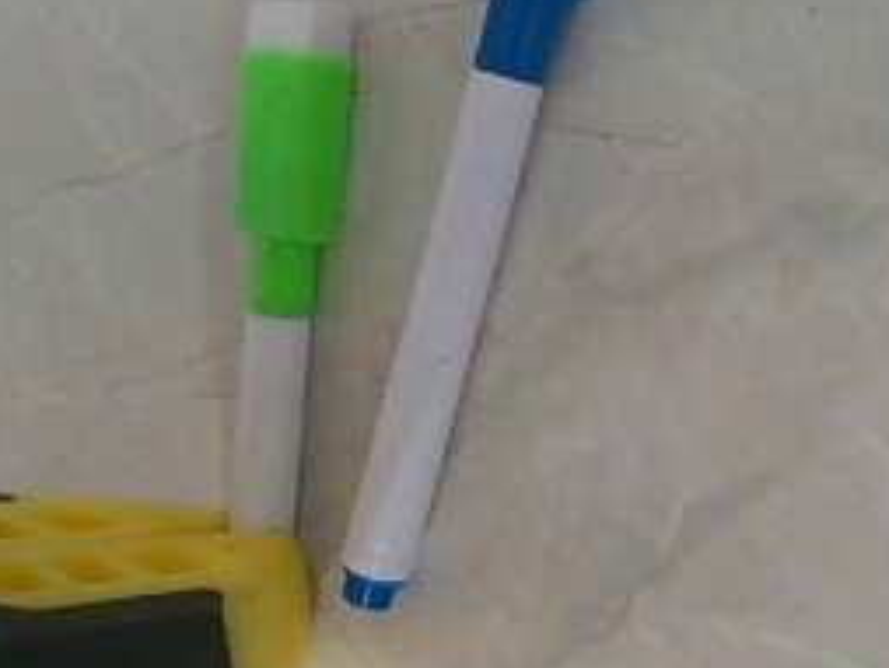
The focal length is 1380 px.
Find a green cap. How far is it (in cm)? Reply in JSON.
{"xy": [295, 85], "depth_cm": 18.0}
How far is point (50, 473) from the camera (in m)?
0.230
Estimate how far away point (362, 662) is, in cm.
20.2
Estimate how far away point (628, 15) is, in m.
0.165
